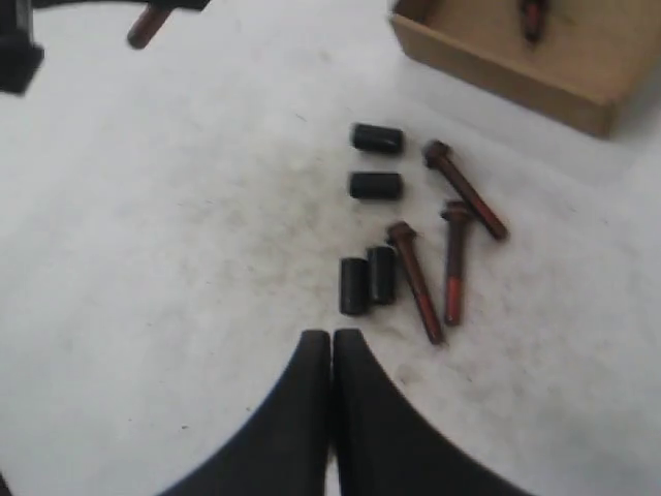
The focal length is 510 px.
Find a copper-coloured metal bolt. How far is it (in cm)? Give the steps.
Pixel: (458, 216)
Edge pixels: (456, 200), (460, 322)
Span in the image = √((460 − 456)² + (322 − 200)²) = 122 px
True span ≈ 7.4 cm
Distance from the camera = focal length × true span / span in the image = 510 × 7.4 / 122 = 30.9 cm
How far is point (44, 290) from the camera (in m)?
0.420
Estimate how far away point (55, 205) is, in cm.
45.0
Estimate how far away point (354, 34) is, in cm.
40.2
